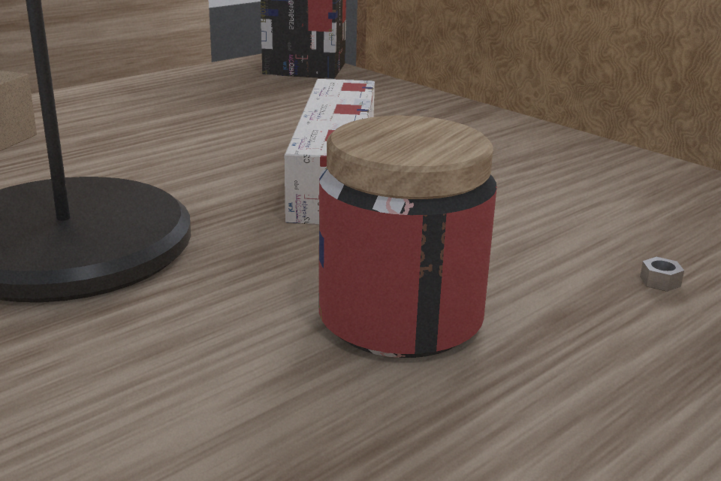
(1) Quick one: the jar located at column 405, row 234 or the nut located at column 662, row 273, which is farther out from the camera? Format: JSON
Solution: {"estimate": "nut"}
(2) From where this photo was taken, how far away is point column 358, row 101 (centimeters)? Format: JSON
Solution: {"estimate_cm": 62.4}
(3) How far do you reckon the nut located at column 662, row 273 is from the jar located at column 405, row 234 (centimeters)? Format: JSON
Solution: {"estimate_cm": 17.4}
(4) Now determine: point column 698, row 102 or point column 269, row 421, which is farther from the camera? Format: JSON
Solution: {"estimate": "point column 698, row 102"}
